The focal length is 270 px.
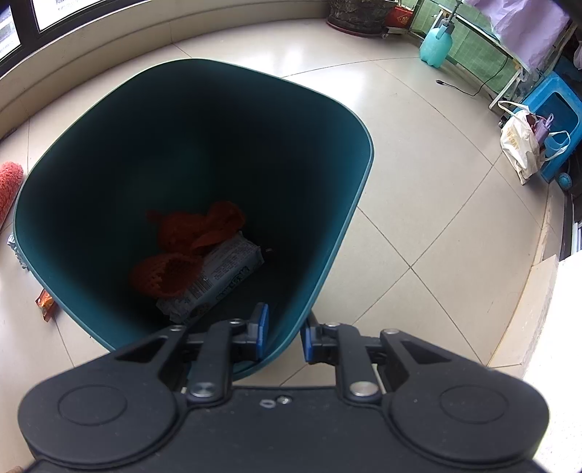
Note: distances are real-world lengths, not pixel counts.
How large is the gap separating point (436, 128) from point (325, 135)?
2.359 ft

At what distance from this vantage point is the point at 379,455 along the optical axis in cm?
3.6

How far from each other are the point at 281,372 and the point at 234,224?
0.23 m

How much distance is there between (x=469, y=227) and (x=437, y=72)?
3.052 feet

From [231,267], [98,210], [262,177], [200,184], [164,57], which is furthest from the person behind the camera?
[164,57]

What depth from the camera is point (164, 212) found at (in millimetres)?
317

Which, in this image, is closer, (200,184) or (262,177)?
(262,177)

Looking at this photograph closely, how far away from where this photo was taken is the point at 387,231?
495 millimetres

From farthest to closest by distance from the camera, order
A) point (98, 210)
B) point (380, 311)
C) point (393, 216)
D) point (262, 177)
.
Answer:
1. point (393, 216)
2. point (380, 311)
3. point (262, 177)
4. point (98, 210)

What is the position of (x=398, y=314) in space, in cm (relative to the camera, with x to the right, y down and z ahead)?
(19.2, 11.5, 43.0)

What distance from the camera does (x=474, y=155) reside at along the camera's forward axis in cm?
67.5

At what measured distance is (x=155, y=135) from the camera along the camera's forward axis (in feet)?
0.71

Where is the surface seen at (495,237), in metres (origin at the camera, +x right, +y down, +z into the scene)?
(0.541, -0.027, 0.544)

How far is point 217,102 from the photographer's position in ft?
0.70

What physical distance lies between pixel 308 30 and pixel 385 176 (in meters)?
0.87

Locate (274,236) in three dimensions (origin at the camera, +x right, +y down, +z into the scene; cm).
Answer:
(-1.8, -1.6, 37.0)

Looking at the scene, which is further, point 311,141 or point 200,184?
point 200,184

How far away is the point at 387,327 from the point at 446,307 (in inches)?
5.60

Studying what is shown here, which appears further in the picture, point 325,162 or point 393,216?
point 393,216

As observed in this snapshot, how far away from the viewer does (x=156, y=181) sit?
279mm

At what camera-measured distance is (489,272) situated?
496 mm

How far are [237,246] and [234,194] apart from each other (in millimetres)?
77

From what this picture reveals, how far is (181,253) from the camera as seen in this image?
1.035 ft
